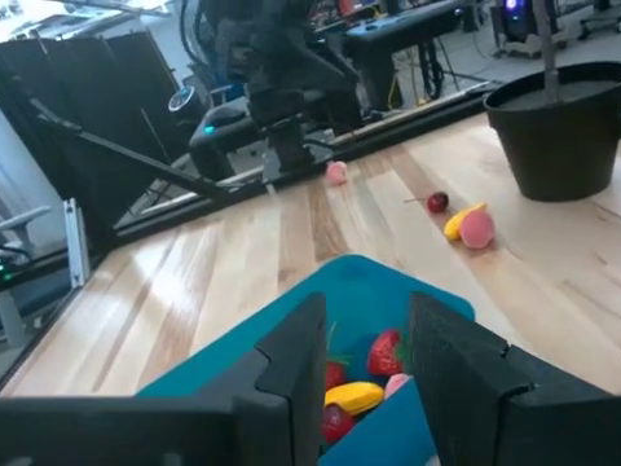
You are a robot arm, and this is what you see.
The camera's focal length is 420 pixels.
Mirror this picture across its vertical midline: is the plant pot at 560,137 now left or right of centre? Left
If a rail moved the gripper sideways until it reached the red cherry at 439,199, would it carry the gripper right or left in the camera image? Right
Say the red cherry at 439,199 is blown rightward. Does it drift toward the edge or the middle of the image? The edge
